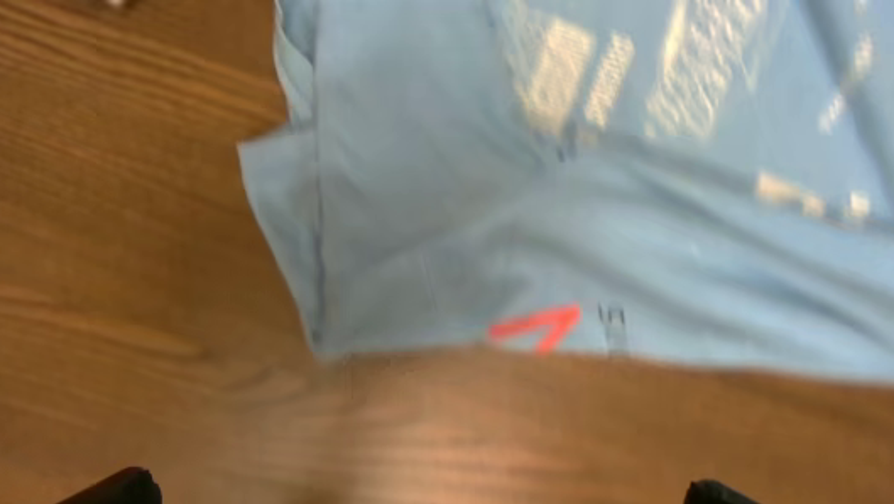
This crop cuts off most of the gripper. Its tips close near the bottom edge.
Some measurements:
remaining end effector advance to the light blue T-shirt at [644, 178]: 0.230 m
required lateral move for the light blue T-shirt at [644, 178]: right
